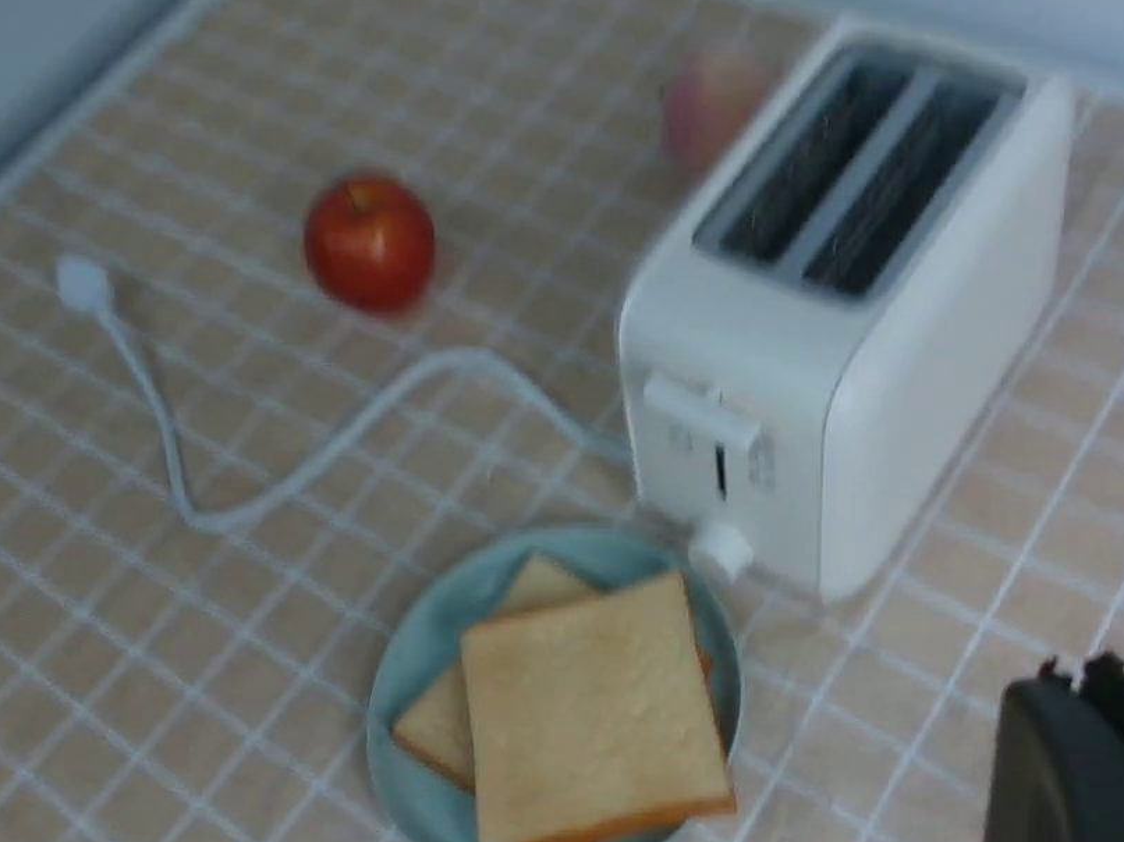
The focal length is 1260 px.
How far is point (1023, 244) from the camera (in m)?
0.589
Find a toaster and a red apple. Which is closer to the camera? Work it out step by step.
Toaster: pixel (841, 280), depth ≈ 54.0 cm
Red apple: pixel (371, 231), depth ≈ 75.2 cm
Depths: 54.0 < 75.2
Closer to the camera: toaster
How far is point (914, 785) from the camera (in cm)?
57.5
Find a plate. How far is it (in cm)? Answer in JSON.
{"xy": [606, 555], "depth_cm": 65.7}
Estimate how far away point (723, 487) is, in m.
0.575
